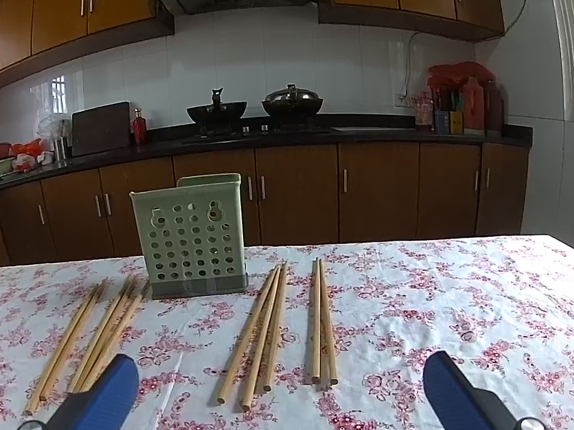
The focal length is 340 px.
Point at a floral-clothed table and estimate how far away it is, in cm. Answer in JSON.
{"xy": [480, 323], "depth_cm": 33.4}
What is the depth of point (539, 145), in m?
1.416
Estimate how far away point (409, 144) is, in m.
1.485
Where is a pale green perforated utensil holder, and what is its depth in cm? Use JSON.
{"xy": [195, 239], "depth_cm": 40.0}
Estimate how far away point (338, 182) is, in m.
1.539
